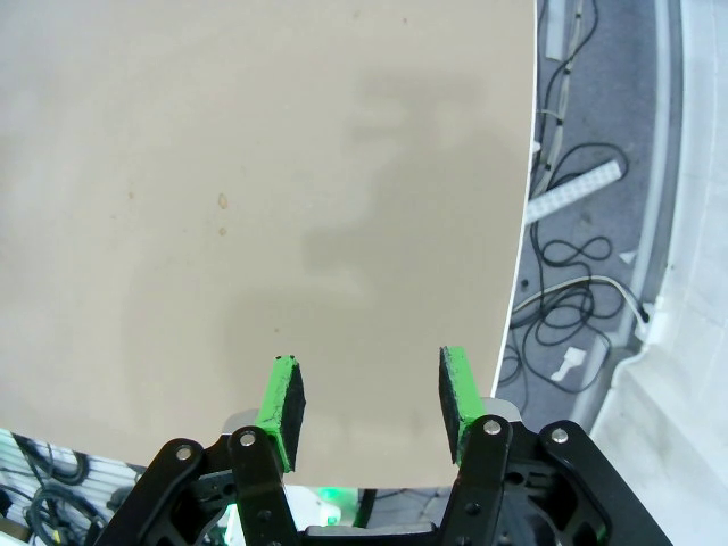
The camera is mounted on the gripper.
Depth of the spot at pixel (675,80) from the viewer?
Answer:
Approx. 100.1 centimeters.
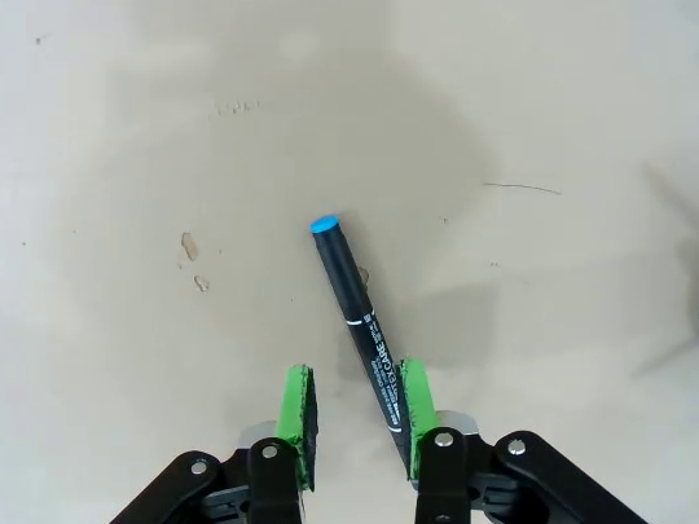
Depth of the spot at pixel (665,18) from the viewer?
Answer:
Approx. 12.1 centimeters.
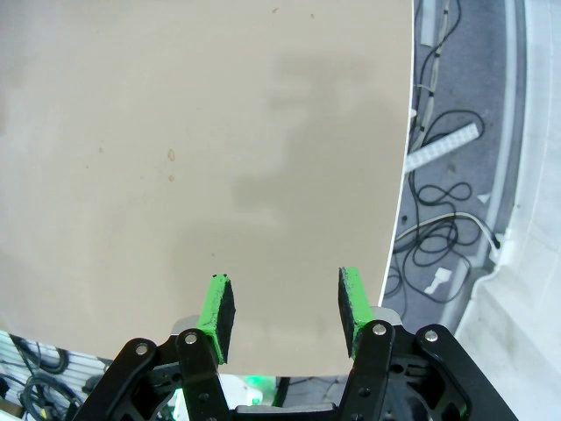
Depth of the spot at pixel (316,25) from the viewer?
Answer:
Approx. 24.3 centimeters.
